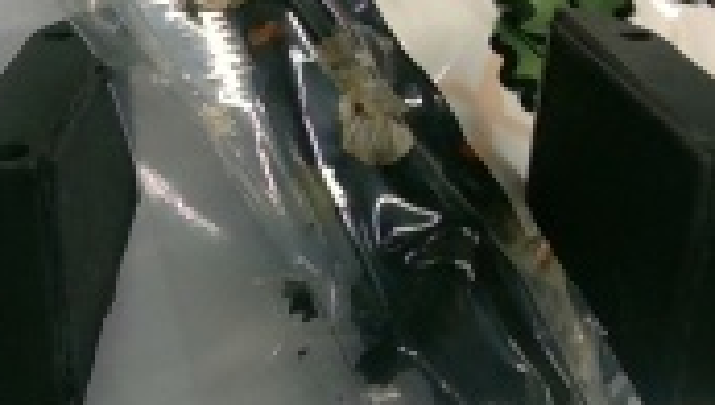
Question: the depth at the spot at (402,80), in centimetres? Reply in plain English.
Answer: In this image, the depth of the spot at (402,80) is roughly 9.9 centimeters.

Question: Please tell me the depth of the spot at (634,101) as seen from the camera. In centimetres, please. Reply in plain English.
Answer: Judging by eye, the spot at (634,101) is 8.7 centimeters from the camera.

Question: In three-dimensional space, how far apart are the spot at (564,126) and the spot at (634,101), in centimetres? Reply in plain English.
Answer: The 3D distance between the spot at (564,126) and the spot at (634,101) comes to 1.1 centimeters.

Question: How far is the spot at (365,307) from me, looking through this camera, in centimetres? Reply in plain English.
Answer: The camera's distance to the spot at (365,307) comes out to 9.6 centimeters.

